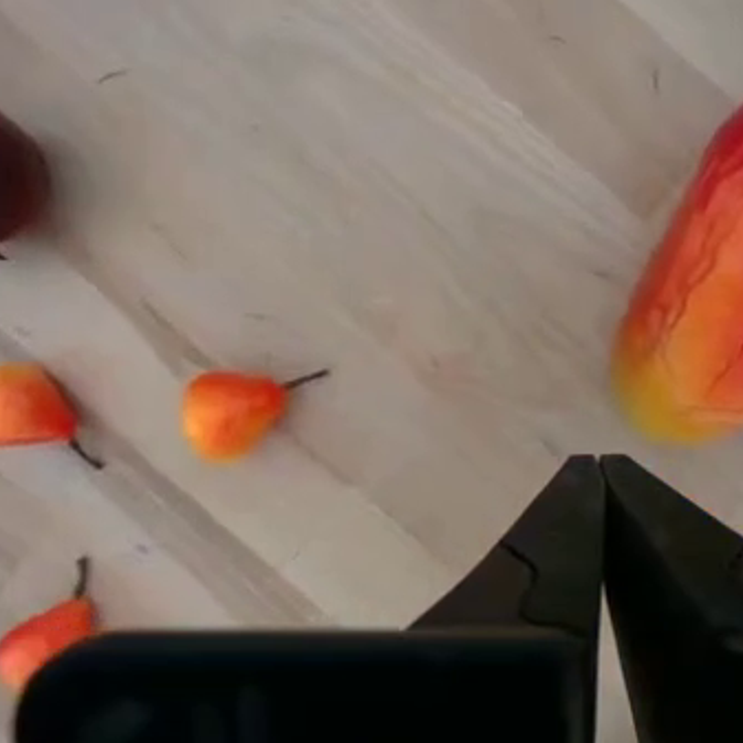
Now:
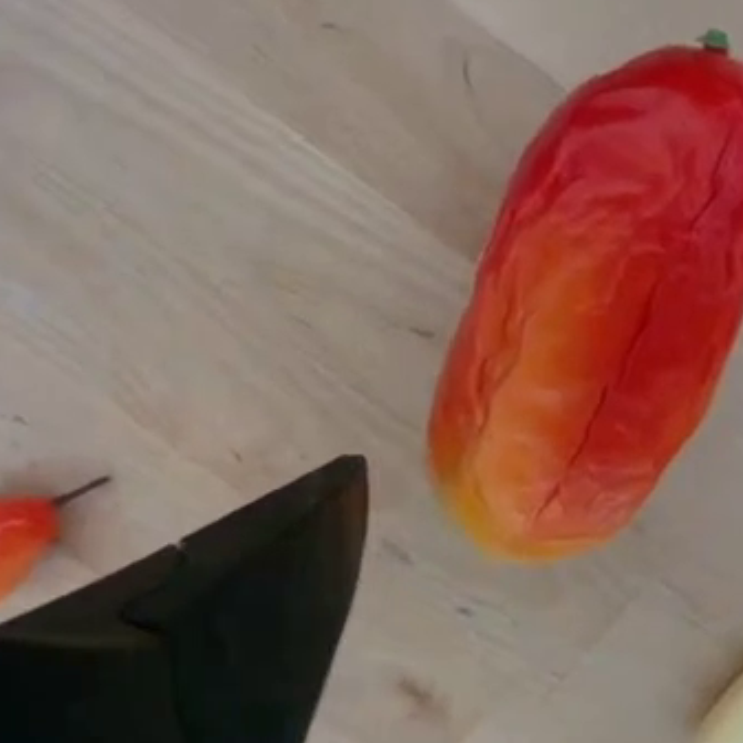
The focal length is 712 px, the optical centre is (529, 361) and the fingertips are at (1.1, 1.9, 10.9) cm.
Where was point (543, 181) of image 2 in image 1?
[739, 147]
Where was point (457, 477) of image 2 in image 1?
[649, 359]
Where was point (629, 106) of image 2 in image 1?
out of view
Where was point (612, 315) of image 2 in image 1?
out of view
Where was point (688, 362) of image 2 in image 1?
out of view
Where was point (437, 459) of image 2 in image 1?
[627, 351]
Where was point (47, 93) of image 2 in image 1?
[335, 70]
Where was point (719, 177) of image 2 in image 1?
out of view
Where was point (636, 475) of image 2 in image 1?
out of view
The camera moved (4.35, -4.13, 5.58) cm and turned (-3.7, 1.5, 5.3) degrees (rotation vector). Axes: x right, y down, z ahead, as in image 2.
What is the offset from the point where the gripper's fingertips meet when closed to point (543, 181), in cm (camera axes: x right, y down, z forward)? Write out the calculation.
Same point in image 1: (739, 147)
Lens distortion: small
Corrected for the turn = (739, 147) rotated by (3.7, -1.5, -5.3) degrees = (700, 79)
Disparity in x = 700 − 543 = 157 px
Pixels from centre = 700 − 529 = 171 px
Depth = (focal length × move right − pixels from centre × move ahead) ÷ disparity = (712 × 4.35 − 171 × 5.58) ÷ 157 = (3097.2 − 954.18) ÷ 157 = 2143.02 ÷ 157 = 13.6 cm
Right of the camera = (x − centre x) × depth ÷ focal length = (543 − 529) × 13.6 ÷ 712 = 0.3 cm
Down from the camera = (y − centre y) × depth ÷ focal length = (181 − 361) × 13.6 ÷ 712 = -3.4 cm
From the fingertips = (right, down, depth) − fingertips = (0.3, -3.4, 13.6) − (1.1, 1.9, 10.9) = (-0.8, -5.3, 2.7) cm
Is that point where the fingertips would close? no
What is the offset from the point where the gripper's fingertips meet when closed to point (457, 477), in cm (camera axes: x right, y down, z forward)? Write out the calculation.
Same point in image 1: (649, 359)
Lens distortion: small
Corrected for the turn = (649, 359) rotated by (3.7, -1.5, -5.3) degrees = (627, 303)
Disparity in y = 303 − 477 = -174 px
Pixels from centre = 303 − 361 = -58 px
Depth = (focal length × move down − pixels from centre × move ahead) ÷ disparity = (712 × (-4.13) − (-58) × 5.58) ÷ (-174) = (-2940.56 − (-323.64)) ÷ (-174) = -2616.92 ÷ (-174) = 15.0 cm
Right of the camera = (x − centre x) × depth ÷ focal length = (457 − 529) × 15.0 ÷ 712 = -1.5 cm
Down from the camera = (y − centre y) × depth ÷ focal length = (477 − 361) × 15.0 ÷ 712 = 2.4 cm
From the fingertips = (right, down, depth) − fingertips = (-1.5, 2.4, 15.0) − (1.1, 1.9, 10.9) = (-2.6, 0.5, 4.1) cm
Is that point where the fingertips would close? no
